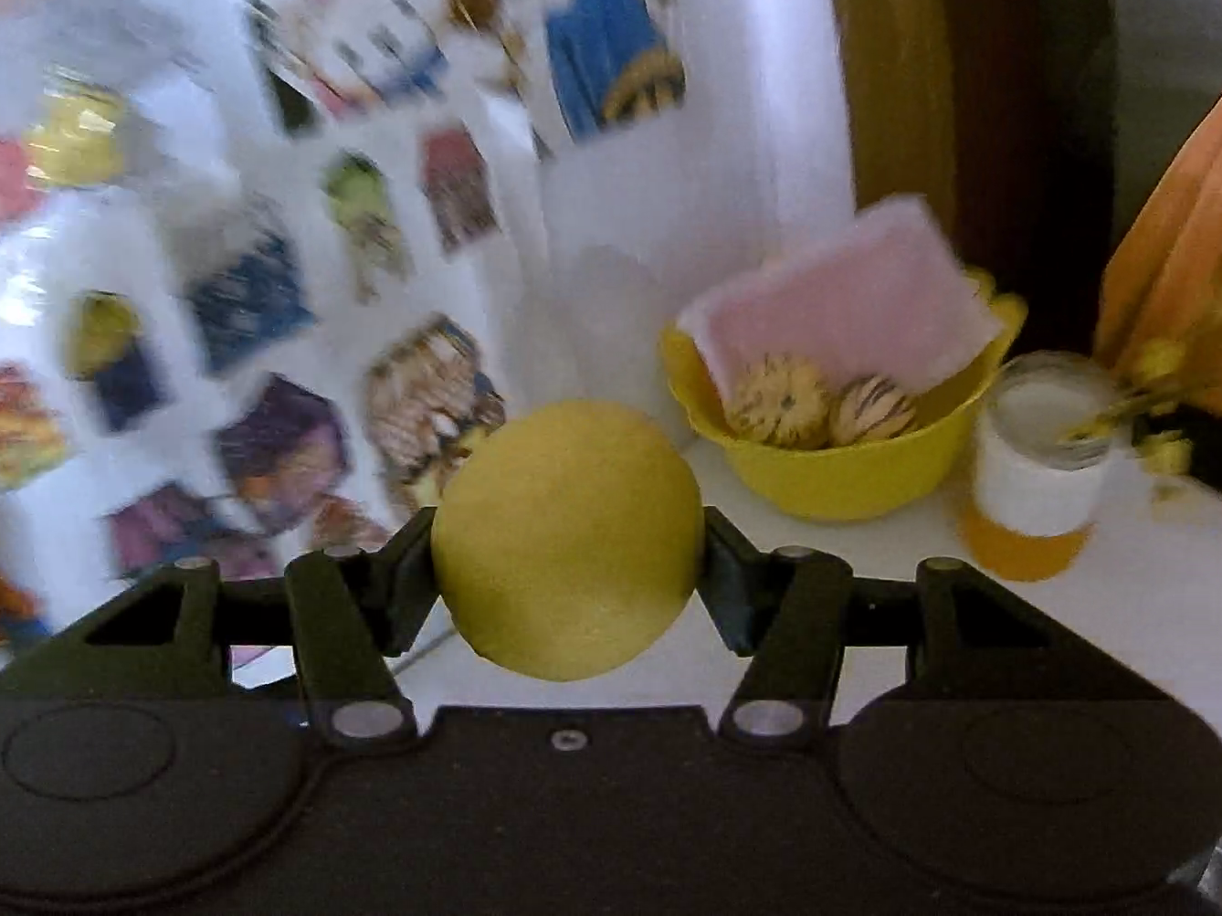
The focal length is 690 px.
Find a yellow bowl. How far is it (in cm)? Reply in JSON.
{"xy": [869, 480], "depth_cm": 33.6}
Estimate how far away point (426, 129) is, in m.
0.30
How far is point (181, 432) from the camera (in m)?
0.24
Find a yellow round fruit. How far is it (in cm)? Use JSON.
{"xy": [569, 534], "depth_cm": 10.9}
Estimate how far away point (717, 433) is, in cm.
34.7
